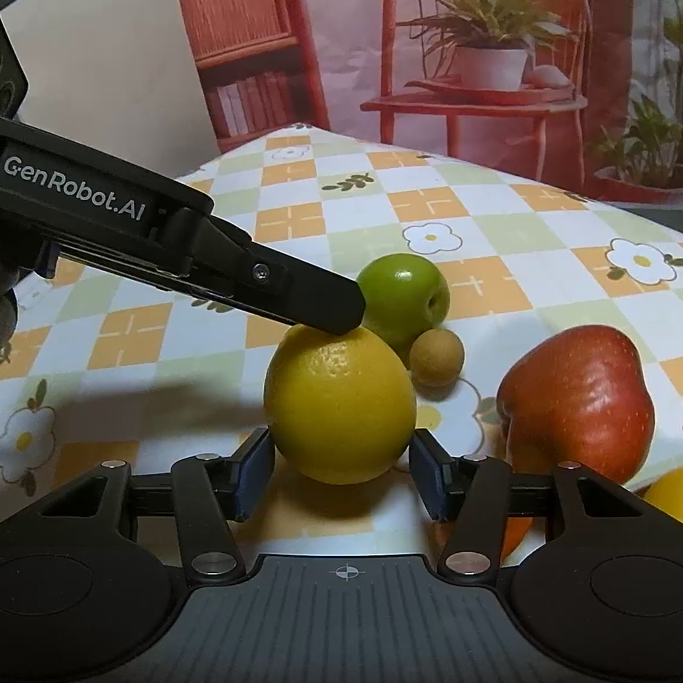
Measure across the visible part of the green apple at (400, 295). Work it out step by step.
Physical size ≈ 4.4 cm
Edges: (367, 265), (433, 326)
Size in pixels = sqrt((433 - 367)^2 + (326 - 265)^2) = 90 px
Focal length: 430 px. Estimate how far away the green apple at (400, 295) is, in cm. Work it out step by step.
Distance from the camera = focal length * physical size / size in pixels = 430 * 4.4 / 90 = 21.0 cm
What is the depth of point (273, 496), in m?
0.170
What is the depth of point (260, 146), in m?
0.490
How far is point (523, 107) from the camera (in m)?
0.687
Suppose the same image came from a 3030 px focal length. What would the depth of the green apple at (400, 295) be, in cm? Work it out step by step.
Distance from the camera = focal length * physical size / size in pixels = 3030 * 4.4 / 90 = 148.1 cm
